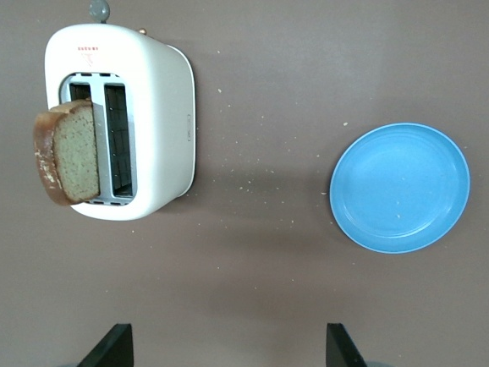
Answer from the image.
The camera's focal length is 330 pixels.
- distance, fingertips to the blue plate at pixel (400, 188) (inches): 16
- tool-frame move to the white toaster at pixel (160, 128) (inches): left 4, up 5, forward 9
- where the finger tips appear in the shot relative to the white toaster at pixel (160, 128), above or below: below
